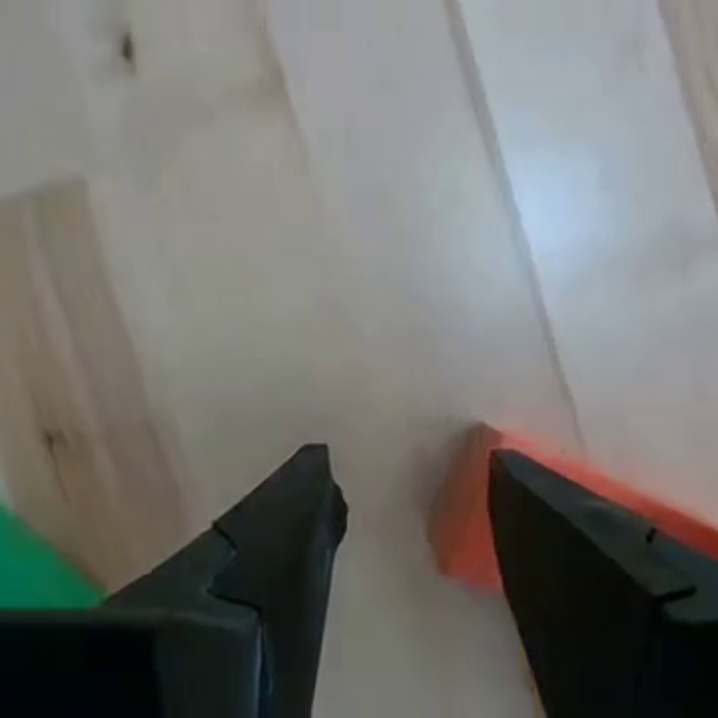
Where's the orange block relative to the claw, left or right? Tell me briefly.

My answer: right.

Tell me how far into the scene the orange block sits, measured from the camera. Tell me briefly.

Estimated at 6 in.

